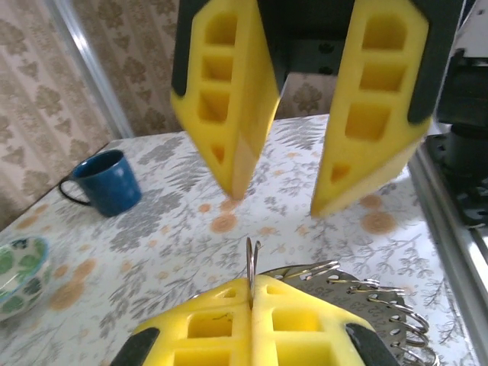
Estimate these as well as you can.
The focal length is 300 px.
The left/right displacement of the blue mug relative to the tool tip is 8.8 inches left.
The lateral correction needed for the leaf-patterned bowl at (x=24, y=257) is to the left.
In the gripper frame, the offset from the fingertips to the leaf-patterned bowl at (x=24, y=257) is 12.2 inches left, 7.8 inches down and 9.9 inches forward.
